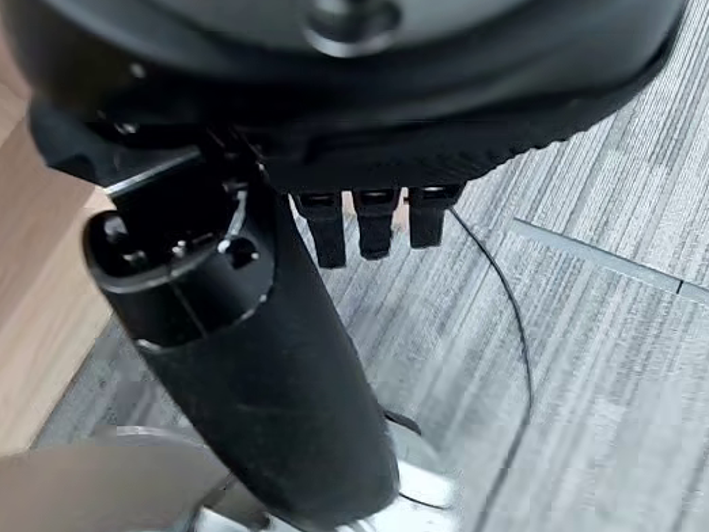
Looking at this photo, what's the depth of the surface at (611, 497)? About 49.2 cm.
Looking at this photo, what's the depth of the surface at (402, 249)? About 61.3 cm.
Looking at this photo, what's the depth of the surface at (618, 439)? About 51.0 cm.
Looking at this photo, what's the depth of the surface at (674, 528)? About 47.5 cm.
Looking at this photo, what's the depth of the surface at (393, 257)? About 61.1 cm.
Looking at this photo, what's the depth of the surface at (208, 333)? About 6.5 cm.
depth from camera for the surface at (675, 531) About 47.4 cm.
